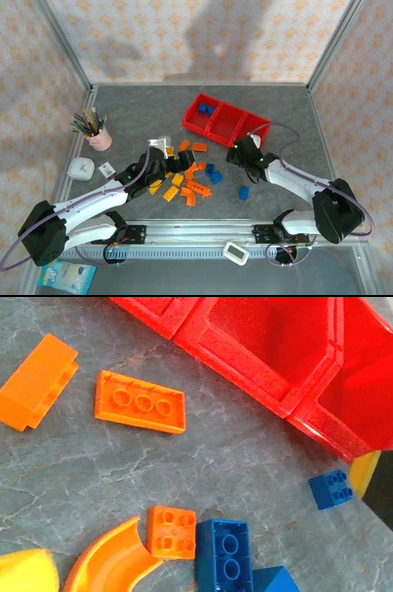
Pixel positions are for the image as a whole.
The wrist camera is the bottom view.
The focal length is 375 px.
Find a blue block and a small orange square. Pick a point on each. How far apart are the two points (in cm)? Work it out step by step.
Blue block: pixel (223, 557), depth ≈ 25.1 cm
Small orange square: pixel (170, 532), depth ≈ 24.1 cm
Offset in the image plane ≈ 3.9 cm
Depth offset = 25.1 - 24.1 = 1.0 cm
Distance = sqrt(offset in the image plane^2 + depth offset^2) = sqrt(3.9^2 + 1.0^2) = 4.0 cm
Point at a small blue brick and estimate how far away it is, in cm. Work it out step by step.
Position in the image: (331, 488)
Opposite edges: (326, 473), (337, 506)
Span in pixels = sqrt((337 - 326)^2 + (506 - 473)^2) = 35 px
Real span ≈ 3.2 cm
Distance = focal length * real span / span in pixels = 375 * 3.2 / 35 = 34.3 cm
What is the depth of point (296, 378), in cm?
33.1
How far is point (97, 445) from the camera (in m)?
0.241
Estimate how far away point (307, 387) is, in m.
0.320
